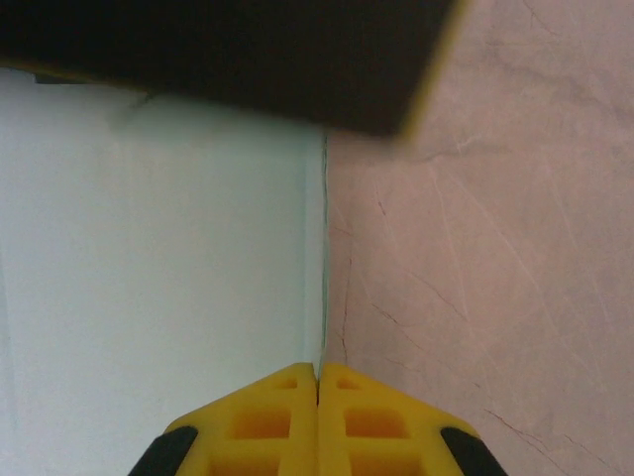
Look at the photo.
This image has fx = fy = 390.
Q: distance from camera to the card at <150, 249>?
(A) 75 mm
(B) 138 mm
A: B
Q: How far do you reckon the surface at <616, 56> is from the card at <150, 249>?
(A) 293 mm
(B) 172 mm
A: B
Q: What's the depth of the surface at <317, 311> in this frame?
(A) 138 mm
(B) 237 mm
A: A
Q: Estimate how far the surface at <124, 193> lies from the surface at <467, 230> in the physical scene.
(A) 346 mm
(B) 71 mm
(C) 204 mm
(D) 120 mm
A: D
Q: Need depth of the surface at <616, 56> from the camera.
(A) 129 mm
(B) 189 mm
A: A
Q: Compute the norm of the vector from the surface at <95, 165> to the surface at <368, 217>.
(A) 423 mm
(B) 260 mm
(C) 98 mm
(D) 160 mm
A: C
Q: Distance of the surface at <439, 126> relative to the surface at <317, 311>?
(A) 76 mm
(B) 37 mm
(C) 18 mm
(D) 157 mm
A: A
